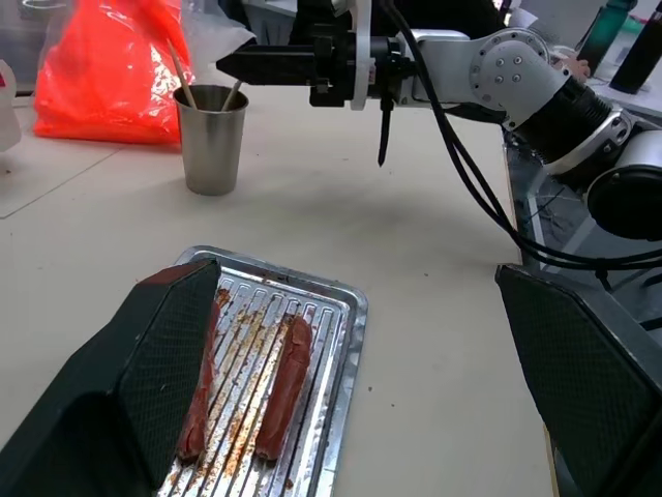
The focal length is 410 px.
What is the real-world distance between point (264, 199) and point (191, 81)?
0.19m

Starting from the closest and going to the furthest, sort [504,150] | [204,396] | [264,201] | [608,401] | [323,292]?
[608,401], [204,396], [323,292], [264,201], [504,150]

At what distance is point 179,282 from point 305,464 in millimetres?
170

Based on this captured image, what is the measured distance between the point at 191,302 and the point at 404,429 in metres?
0.20

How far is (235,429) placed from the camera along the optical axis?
22.0cm

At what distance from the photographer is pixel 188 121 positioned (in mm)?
348

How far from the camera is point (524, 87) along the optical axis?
30.2cm

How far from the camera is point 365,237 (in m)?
0.38

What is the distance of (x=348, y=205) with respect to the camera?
0.42 m

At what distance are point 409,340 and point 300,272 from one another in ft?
0.31

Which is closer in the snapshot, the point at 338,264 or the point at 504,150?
the point at 338,264

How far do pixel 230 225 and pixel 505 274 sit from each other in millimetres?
298

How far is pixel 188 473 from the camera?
0.20 meters

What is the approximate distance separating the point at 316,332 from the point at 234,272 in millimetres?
80

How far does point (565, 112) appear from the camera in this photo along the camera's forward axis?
0.31 m

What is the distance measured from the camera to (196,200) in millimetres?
385

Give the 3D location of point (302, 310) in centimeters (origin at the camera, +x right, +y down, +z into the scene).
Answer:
(-2.0, 4.2, 29.2)

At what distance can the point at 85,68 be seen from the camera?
17.33 inches

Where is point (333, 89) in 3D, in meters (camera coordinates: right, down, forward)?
(0.002, -0.125, 0.315)

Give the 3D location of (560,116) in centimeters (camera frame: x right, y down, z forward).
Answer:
(17.5, -10.3, 30.8)

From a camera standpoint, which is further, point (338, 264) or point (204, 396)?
point (338, 264)

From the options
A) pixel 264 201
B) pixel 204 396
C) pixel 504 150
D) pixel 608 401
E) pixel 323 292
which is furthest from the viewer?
pixel 504 150
